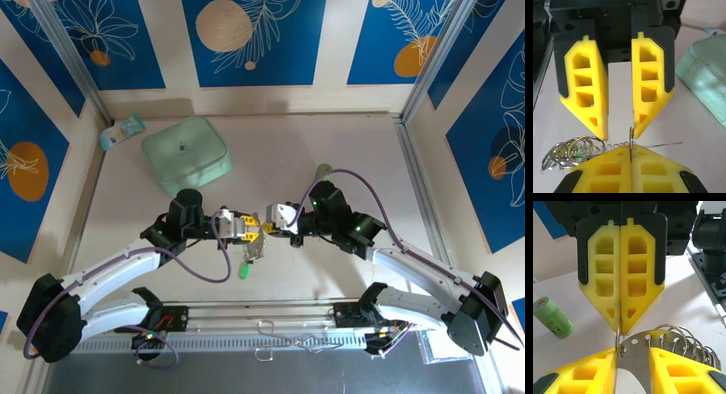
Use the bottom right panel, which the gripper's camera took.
Physically, the green cylinder at pixel (551, 318) is about 0.12 m in length.
Edge to edge, the green cylinder at pixel (551, 318) spans 0.05 m.
